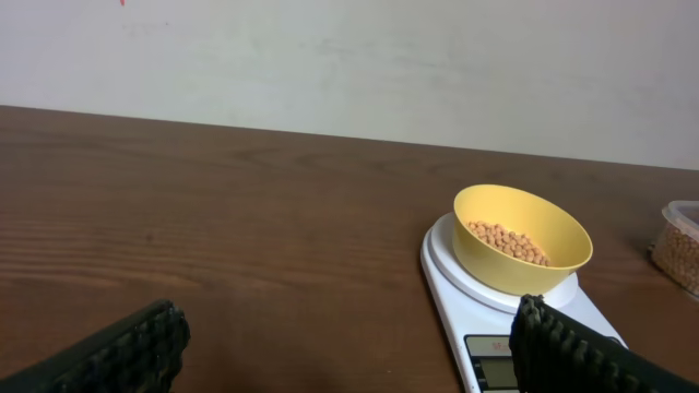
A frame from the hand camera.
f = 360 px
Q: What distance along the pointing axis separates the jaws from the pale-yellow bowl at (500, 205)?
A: 10.0 inches
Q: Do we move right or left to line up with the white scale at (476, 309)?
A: right
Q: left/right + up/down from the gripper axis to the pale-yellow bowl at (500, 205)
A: 6.0 inches to the right and 3.8 inches down
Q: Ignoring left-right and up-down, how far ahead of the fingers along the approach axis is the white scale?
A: 6.1 inches
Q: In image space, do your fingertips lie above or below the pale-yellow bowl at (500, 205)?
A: below
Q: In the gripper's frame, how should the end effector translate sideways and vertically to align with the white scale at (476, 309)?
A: 4.1 inches to the right and 5.6 inches down
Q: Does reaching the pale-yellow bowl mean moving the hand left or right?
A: right
